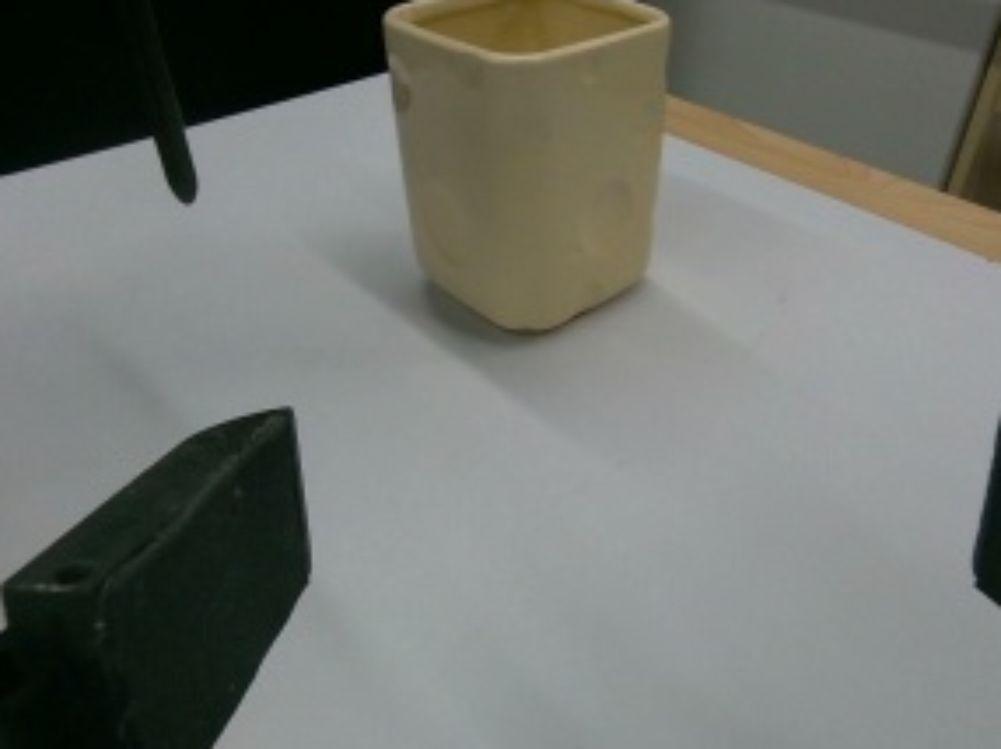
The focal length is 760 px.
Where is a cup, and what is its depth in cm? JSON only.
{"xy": [523, 57], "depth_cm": 22.9}
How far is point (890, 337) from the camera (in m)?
0.307
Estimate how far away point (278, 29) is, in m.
0.906
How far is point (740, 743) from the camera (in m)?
0.183
